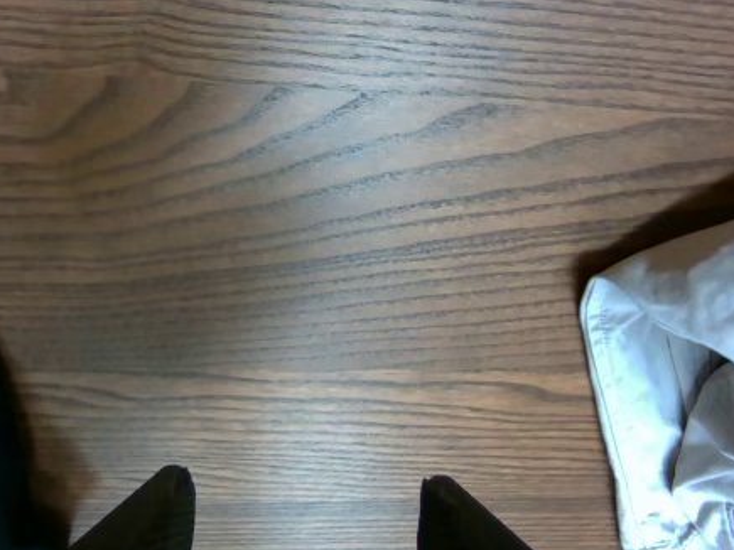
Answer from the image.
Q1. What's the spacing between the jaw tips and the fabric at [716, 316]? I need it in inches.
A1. 7.8

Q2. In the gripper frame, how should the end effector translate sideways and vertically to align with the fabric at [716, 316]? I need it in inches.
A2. right: 6.2 / down: 1.0

